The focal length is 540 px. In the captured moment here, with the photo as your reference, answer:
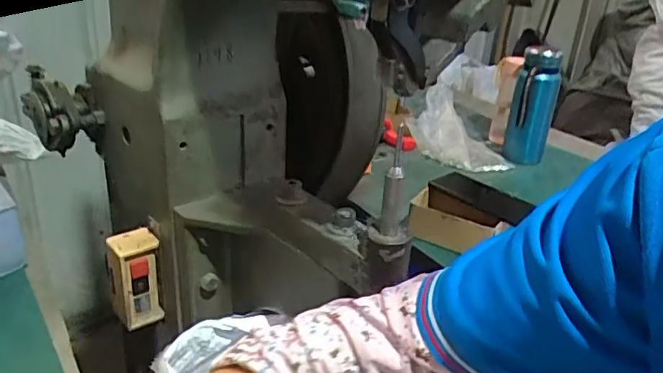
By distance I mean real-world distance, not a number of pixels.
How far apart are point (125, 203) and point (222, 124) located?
0.170 m

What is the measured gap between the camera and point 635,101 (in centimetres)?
128.2

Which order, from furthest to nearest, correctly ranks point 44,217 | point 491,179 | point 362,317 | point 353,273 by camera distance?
point 44,217 → point 491,179 → point 353,273 → point 362,317

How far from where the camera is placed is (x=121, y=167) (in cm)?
61.2

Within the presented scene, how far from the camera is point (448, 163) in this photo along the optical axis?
3.572ft

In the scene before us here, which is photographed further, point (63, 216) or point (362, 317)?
point (63, 216)

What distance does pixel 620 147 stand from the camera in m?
0.236

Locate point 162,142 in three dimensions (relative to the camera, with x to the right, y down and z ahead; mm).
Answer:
(-162, -43, 517)

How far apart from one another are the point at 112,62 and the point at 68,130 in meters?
0.088

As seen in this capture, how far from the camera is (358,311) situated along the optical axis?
337 mm

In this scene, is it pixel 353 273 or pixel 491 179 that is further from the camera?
pixel 491 179

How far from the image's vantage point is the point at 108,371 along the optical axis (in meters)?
1.474

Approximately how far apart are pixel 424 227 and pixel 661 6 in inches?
27.34

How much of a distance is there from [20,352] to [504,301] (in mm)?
472

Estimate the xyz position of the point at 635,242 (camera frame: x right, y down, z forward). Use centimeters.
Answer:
(12.1, 2.2, 21.3)

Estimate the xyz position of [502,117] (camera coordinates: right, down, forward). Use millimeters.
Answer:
(344, -140, 1080)

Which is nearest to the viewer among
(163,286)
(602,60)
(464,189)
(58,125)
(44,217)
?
(58,125)

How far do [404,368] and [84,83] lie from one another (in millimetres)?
479

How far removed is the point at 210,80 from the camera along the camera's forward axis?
1.729 feet

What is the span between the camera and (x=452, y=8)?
298mm

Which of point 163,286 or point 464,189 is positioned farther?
point 464,189

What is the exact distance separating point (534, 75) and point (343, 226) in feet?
1.740

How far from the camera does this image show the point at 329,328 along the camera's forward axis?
327 millimetres
